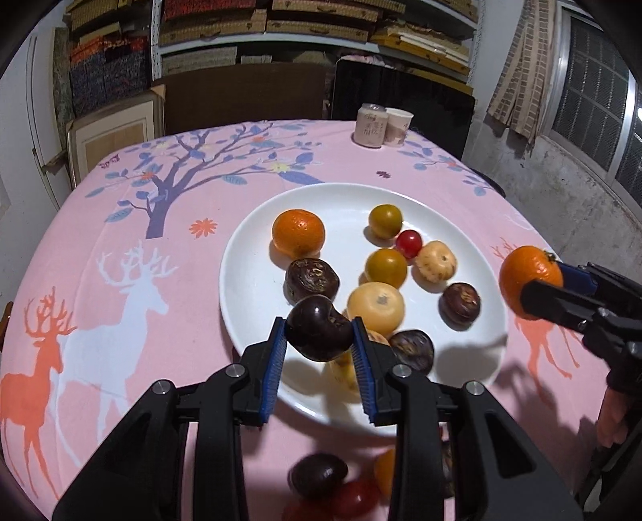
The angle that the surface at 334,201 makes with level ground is 42 degrees.
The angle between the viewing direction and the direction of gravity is 43 degrees.
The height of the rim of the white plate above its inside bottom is 3.0 centimeters.
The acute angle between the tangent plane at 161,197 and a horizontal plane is 0 degrees.
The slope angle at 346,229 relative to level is 5 degrees.
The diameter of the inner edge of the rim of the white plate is 24.9 centimeters.
